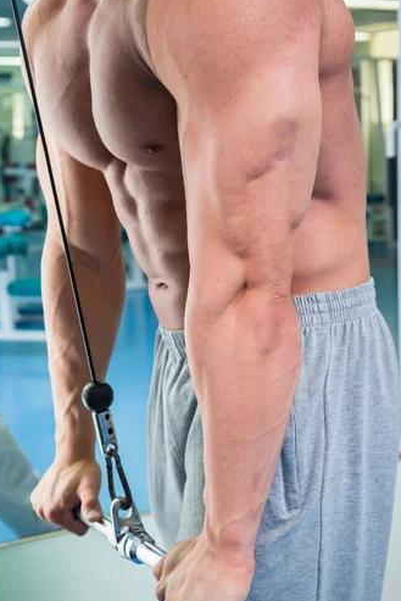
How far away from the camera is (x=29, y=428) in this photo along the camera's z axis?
208cm

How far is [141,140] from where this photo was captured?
1.11 metres

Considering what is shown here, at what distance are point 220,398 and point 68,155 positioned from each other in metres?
0.59

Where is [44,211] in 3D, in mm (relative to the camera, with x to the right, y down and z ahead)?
(-366, -209, 2032)

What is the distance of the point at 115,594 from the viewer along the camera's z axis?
217 cm

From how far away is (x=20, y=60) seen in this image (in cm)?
191

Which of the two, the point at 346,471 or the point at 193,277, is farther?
the point at 346,471

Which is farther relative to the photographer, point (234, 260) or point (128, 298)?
point (128, 298)

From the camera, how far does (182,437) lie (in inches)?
50.5

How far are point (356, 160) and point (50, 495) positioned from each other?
72 centimetres

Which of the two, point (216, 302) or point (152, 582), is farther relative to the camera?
point (152, 582)

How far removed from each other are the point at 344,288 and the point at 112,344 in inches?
18.8

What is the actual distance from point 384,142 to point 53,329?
57.4 inches

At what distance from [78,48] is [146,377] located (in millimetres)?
1147

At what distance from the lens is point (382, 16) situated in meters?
2.47

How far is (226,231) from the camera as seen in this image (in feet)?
3.03

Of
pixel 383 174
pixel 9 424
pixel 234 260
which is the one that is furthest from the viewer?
pixel 383 174

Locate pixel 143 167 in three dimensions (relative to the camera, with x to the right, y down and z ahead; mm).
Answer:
(-77, -179, 1165)

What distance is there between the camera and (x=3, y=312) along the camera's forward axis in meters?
2.02

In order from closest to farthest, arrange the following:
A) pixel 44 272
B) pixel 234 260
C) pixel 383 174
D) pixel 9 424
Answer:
1. pixel 234 260
2. pixel 44 272
3. pixel 9 424
4. pixel 383 174

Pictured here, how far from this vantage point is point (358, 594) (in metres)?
1.24

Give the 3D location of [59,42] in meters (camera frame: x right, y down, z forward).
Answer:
(-0.20, -0.37, 1.25)

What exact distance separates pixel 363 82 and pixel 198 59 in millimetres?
1670
